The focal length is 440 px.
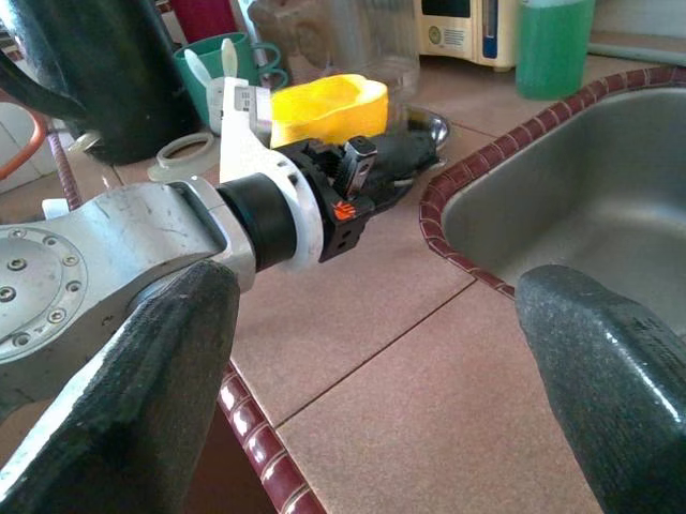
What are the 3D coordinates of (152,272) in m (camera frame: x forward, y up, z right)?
(0.157, -0.008, -0.070)

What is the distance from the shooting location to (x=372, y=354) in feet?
0.741

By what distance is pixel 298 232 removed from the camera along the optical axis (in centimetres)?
20.4

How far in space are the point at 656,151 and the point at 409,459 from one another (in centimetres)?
41.0

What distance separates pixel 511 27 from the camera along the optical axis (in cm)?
39.8

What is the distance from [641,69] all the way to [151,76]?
502 millimetres

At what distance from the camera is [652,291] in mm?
398

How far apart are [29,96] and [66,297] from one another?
357 millimetres

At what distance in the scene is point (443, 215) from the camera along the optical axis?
0.321 meters

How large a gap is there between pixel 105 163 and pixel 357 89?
1.055 feet

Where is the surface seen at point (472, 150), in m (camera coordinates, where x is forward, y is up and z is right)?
(0.365, 0.086, 0.111)

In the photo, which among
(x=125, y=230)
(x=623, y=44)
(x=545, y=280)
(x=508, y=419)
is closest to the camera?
(x=545, y=280)

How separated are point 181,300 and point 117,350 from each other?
0.58 inches

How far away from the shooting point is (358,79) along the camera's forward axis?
37.3cm

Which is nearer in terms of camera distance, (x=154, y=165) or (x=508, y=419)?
(x=508, y=419)

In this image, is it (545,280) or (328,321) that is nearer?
(545,280)

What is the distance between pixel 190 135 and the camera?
48.6cm

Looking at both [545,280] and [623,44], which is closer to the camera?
[545,280]

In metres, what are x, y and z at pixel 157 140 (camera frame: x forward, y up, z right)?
(0.485, 0.125, -0.212)

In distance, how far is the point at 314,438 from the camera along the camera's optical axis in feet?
0.646

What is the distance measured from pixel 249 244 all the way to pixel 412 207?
0.163m

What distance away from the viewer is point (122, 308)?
0.156m

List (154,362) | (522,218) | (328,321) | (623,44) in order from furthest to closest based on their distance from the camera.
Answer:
(623,44), (522,218), (328,321), (154,362)
